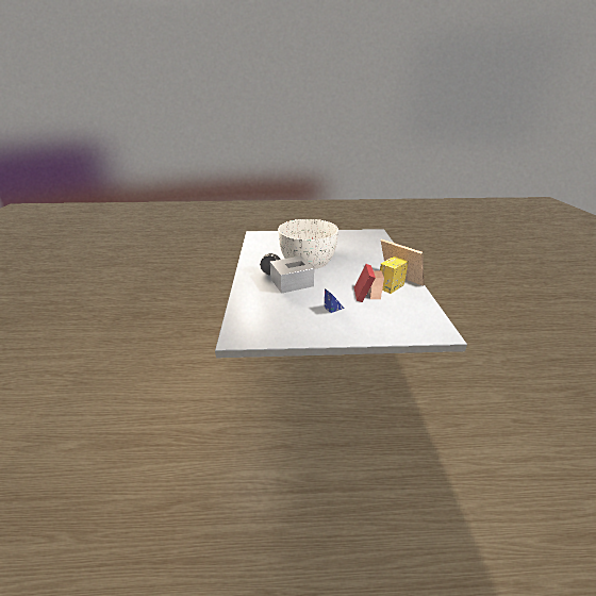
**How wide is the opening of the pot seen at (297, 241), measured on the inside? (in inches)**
10

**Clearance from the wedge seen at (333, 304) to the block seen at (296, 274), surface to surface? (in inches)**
5

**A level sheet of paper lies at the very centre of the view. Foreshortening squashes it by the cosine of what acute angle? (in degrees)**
58

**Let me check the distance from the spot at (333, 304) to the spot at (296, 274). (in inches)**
8

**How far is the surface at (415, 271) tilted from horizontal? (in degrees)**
65

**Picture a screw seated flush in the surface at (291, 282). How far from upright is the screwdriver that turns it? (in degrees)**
90

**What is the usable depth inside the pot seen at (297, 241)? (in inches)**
6

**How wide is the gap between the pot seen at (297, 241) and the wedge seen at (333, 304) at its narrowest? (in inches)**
10

